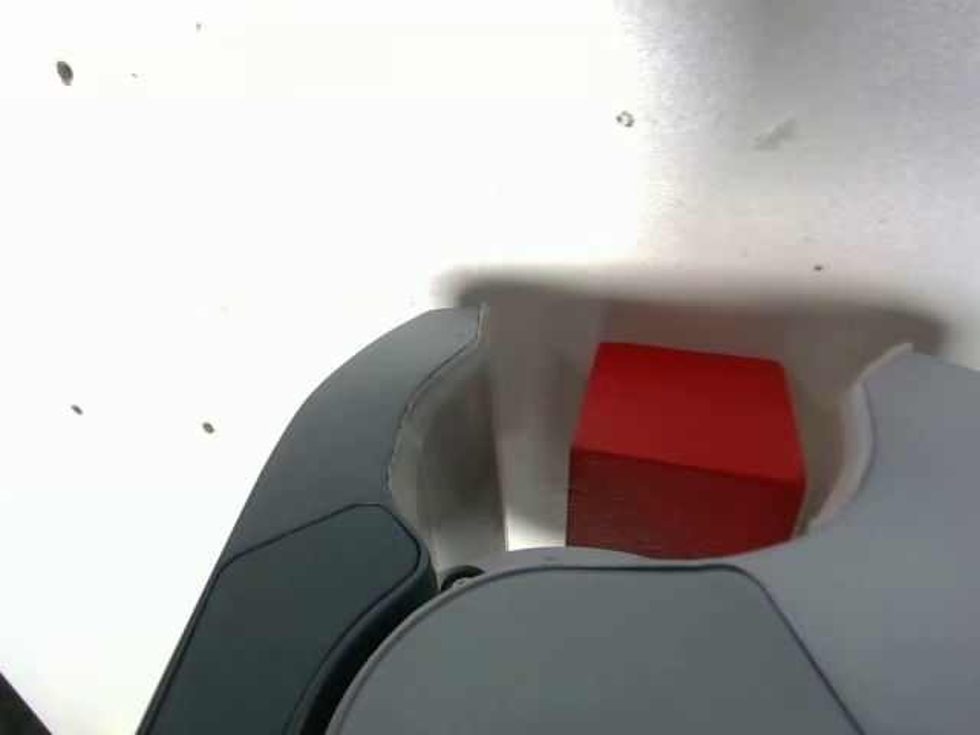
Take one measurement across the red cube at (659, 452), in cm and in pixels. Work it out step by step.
Actual span ≈ 3.9 cm
Edges: (574, 443), (803, 469)
Span in pixels = √((803 - 574)² + (469 - 443)²) = 230 px
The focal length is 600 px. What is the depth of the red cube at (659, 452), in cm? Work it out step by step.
Depth = focal length × actual span / span in pixels = 600 × 3.9 / 230 = 10.2 cm
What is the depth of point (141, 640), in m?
0.306
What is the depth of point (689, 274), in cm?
12.6
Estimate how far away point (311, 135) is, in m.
0.133
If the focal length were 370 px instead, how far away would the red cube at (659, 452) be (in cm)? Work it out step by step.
Depth = focal length × actual span / span in pixels = 370 × 3.9 / 230 = 6.3 cm
